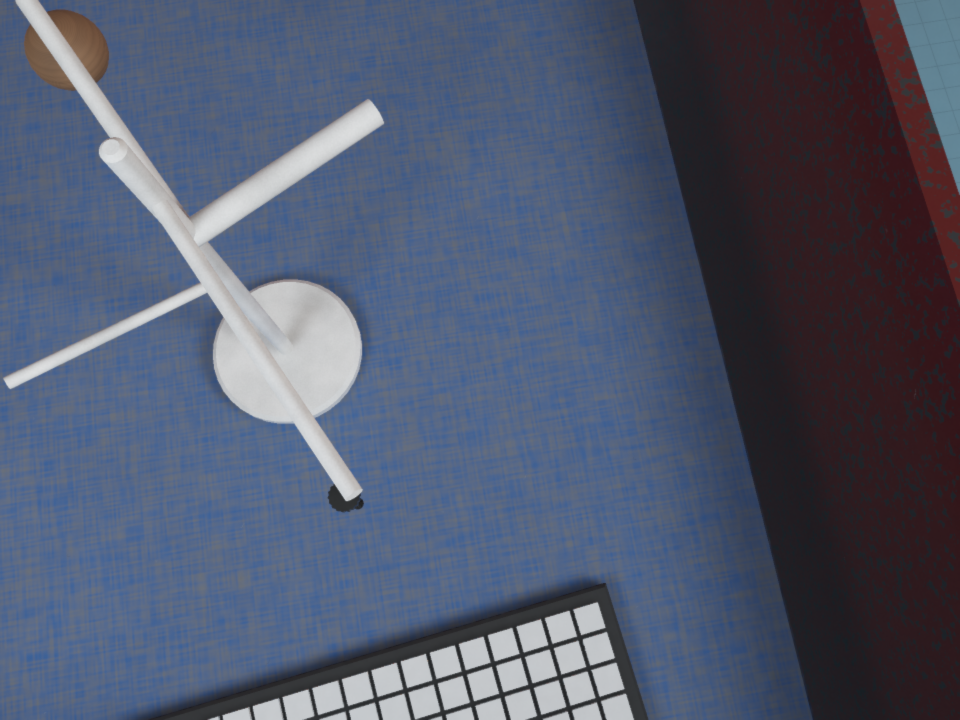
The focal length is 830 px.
- Quick one: how much further out is the spot at (555, 658) than the spot at (253, 202)? Tell me briefly.
- 14.5 centimetres behind.
- Quick one: how much further out is the spot at (469, 655) than the ball seen at (79, 42)? Tell me briefly.
- 10.3 centimetres behind.
- Quick one: how much further out is the spot at (754, 431) than the spot at (93, 469)? Tell me briefly.
- 21.8 centimetres behind.
- Range to the spot at (567, 550)? Tell me briefly.
- Looks like 55.7 centimetres.
